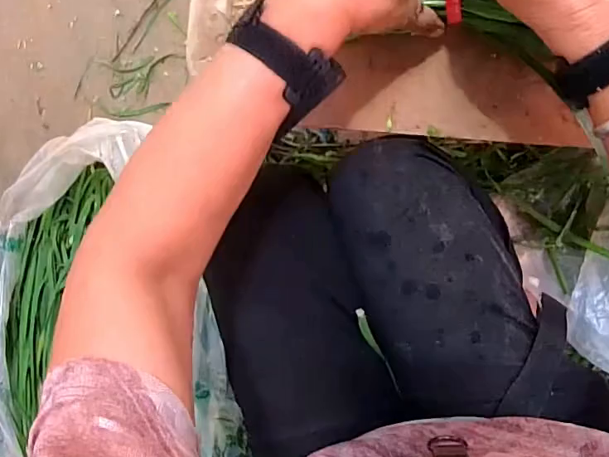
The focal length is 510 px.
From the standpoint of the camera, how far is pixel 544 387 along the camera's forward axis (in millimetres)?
367

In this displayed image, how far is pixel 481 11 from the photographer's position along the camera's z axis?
1.087 ft

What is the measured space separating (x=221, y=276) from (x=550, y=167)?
491mm

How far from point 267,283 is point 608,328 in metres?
0.459

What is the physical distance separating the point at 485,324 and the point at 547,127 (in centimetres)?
16.5

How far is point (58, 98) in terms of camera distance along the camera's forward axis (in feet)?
2.974

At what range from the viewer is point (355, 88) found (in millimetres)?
400

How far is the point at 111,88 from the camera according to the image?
34.30 inches

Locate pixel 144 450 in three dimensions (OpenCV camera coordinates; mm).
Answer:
(-70, 92, 189)

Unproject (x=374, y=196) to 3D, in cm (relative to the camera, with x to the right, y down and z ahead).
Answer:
(5.4, -2.5, 38.9)

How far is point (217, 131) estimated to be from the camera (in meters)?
0.264

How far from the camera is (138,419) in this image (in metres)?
0.197

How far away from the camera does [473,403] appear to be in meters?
0.362

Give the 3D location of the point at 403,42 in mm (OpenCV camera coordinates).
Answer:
(78, -150, 387)

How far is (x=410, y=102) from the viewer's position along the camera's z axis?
38.8 centimetres
